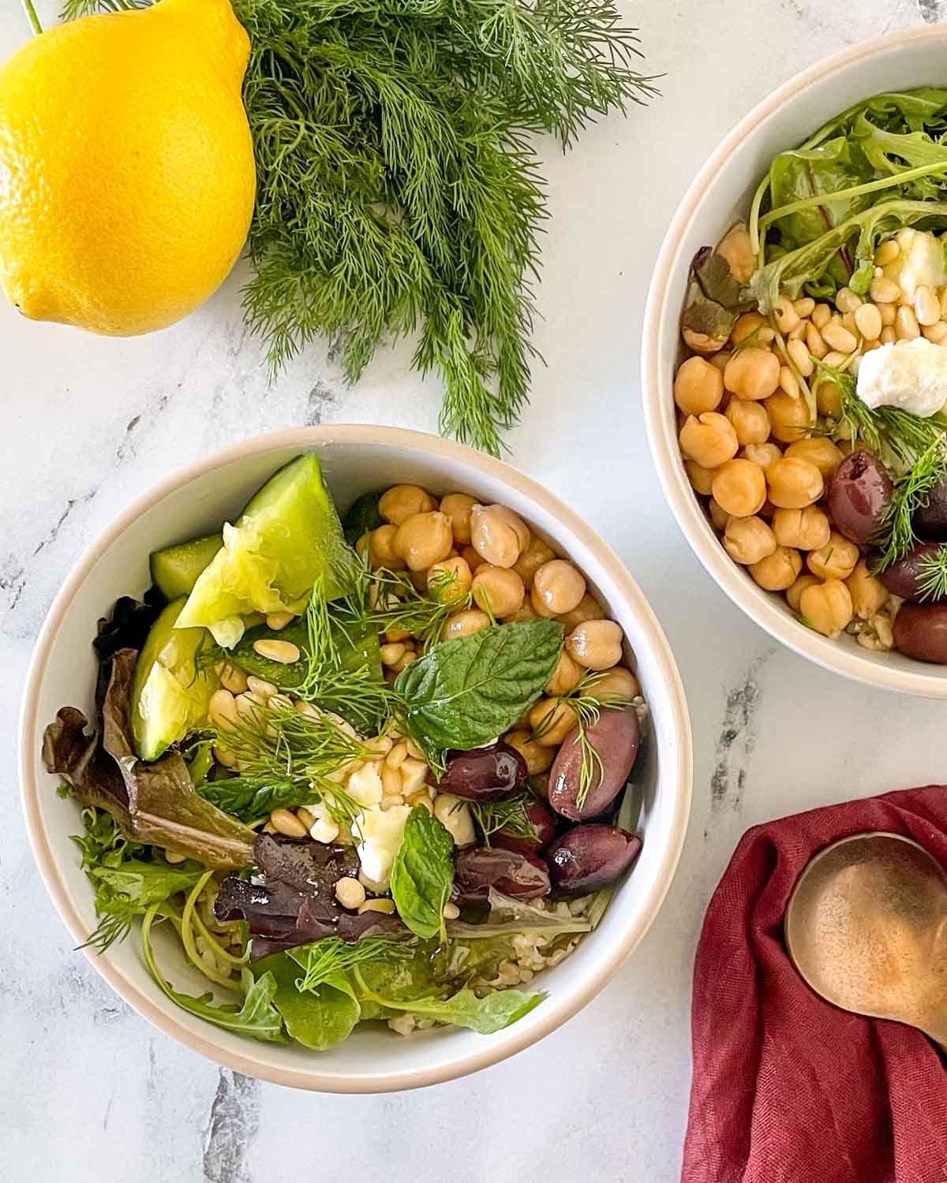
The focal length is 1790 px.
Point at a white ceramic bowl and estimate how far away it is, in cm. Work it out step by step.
Pixel: (347, 479)
Endpoints: (139, 498), (574, 1009)
Span in the image = sqrt((574 - 139)**2 + (1009 - 498)**2) = 671 px
Physical span ~ 15.9 cm
Depth = focal length * physical span / span in the image = 1790 * 15.9 / 671 = 42.4 cm
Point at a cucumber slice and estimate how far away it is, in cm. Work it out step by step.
Pixel: (274, 555)
Endpoints: (210, 628), (328, 494)
Span in the image = sqrt((328 - 210)**2 + (628 - 494)**2) = 179 px
Physical span ~ 4.2 cm
Depth = focal length * physical span / span in the image = 1790 * 4.2 / 179 = 42.0 cm
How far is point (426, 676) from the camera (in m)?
0.426
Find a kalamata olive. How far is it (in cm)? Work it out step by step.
Pixel: (603, 778)
Endpoints: (561, 814), (634, 707)
Span in the image = sqrt((634 - 561)**2 + (814 - 707)**2) = 130 px
Physical span ~ 3.1 cm
Depth = focal length * physical span / span in the image = 1790 * 3.1 / 130 = 42.7 cm
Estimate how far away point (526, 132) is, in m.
0.477
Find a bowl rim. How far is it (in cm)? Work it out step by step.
Pixel: (496, 1045)
Endpoints: (113, 520), (596, 993)
Span in the image = sqrt((596 - 113)**2 + (993 - 520)**2) = 676 px
Physical span ~ 15.7 cm
Depth = focal length * physical span / span in the image = 1790 * 15.7 / 676 = 41.6 cm
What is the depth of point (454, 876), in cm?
42.7
